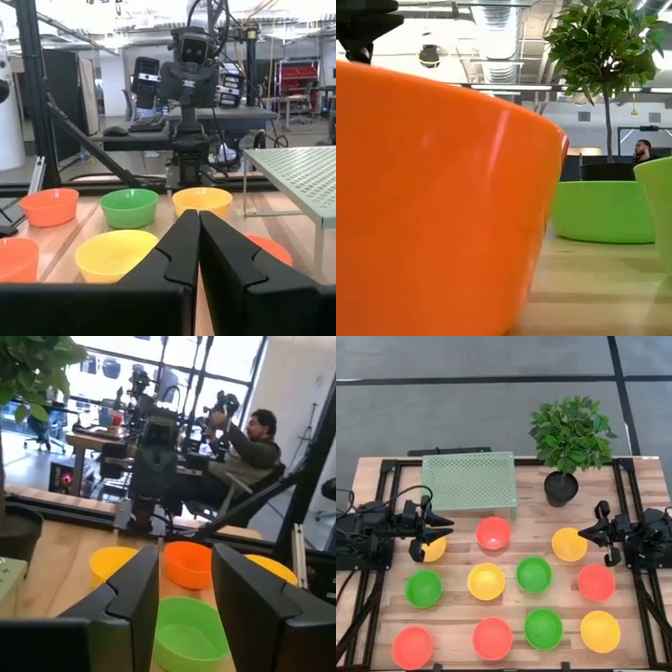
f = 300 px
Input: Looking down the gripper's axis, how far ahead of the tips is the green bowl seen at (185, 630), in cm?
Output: Ignoring sideways offset, the green bowl seen at (185, 630) is ahead of the fingertips along the gripper's axis by 27 cm.
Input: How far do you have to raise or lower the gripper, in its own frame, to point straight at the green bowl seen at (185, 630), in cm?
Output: Looking through the wrist camera, the vertical separation between the gripper's forward line and the green bowl seen at (185, 630) is 27 cm down.
